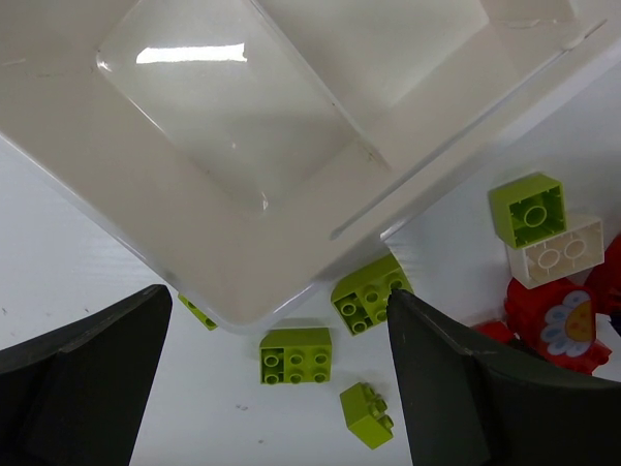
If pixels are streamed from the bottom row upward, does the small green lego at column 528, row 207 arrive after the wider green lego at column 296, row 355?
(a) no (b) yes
b

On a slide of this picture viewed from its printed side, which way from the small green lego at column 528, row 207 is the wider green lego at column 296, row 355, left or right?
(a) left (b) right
a

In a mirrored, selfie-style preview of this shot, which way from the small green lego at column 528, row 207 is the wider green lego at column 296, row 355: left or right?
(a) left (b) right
b

